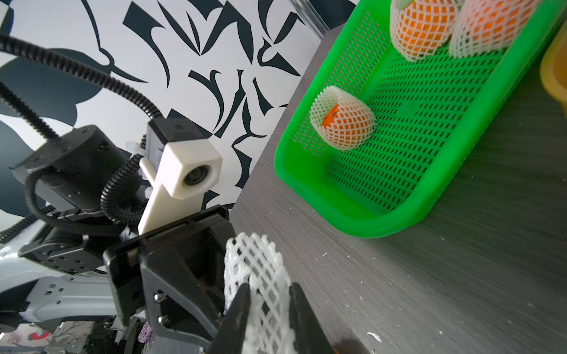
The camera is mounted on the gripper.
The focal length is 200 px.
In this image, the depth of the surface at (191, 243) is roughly 16.4 cm.
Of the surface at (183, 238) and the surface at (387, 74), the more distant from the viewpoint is the surface at (387, 74).
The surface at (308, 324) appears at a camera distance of 6.8 cm.
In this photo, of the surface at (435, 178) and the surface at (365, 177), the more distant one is the surface at (365, 177).
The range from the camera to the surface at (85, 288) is 34.1 cm.
